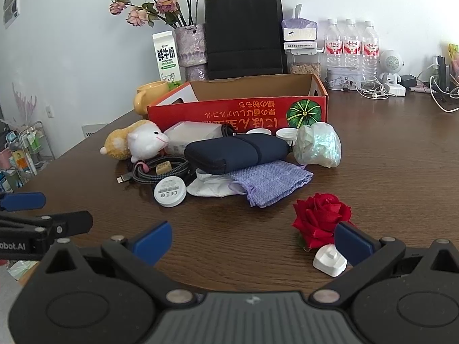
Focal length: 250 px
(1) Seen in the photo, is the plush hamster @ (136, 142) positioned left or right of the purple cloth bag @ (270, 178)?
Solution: left
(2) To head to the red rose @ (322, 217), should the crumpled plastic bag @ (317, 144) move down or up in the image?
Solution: down
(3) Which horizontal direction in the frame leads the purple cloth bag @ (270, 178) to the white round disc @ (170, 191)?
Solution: left
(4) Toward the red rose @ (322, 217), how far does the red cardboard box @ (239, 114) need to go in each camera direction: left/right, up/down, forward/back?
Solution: right: 0.082 metres / down: 0.129 metres / back: 0.214 metres
